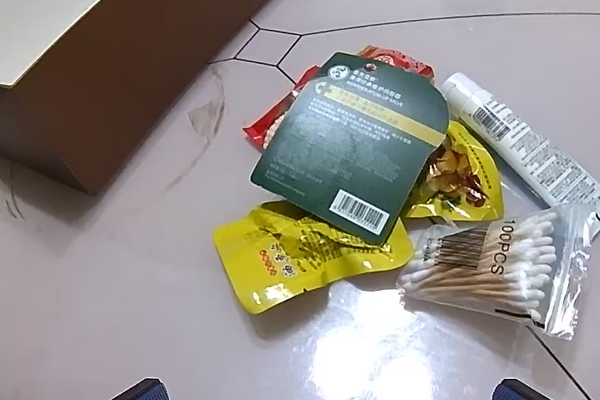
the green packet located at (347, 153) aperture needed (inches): 4
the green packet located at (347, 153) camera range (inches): 12
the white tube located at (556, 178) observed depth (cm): 30
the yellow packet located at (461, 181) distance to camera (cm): 31
